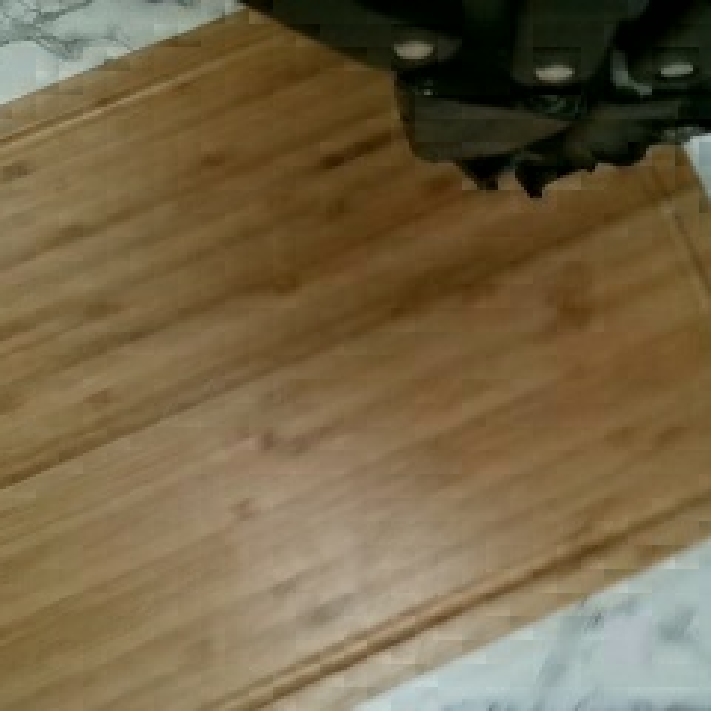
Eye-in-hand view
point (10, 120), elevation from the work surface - 1.5cm
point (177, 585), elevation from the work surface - 1.6cm
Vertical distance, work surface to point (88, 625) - 1.5cm
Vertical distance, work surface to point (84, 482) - 1.6cm
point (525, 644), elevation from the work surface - 0.0cm
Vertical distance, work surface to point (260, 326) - 1.8cm
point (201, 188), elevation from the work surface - 1.7cm
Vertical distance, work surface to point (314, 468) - 1.7cm
